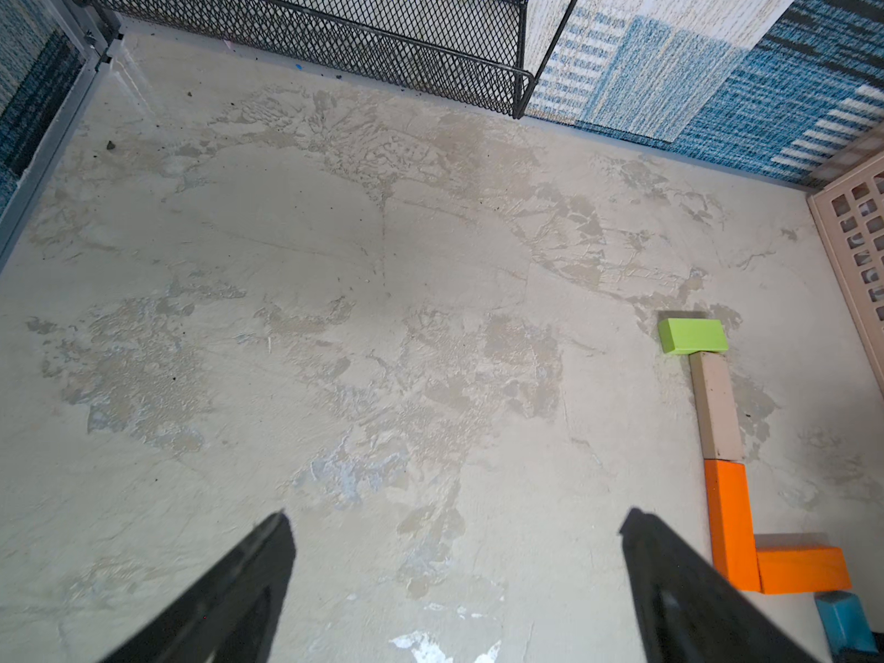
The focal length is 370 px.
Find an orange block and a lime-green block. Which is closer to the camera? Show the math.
Orange block: pixel (725, 475), depth ~ 31.3 cm
Lime-green block: pixel (689, 335), depth ~ 34.8 cm
Depths: 31.3 < 34.8
Closer to the camera: orange block
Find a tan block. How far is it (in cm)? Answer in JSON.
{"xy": [711, 378], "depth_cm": 34.0}
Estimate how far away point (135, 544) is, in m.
0.225
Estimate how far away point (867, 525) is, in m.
0.345
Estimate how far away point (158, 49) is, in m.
0.336
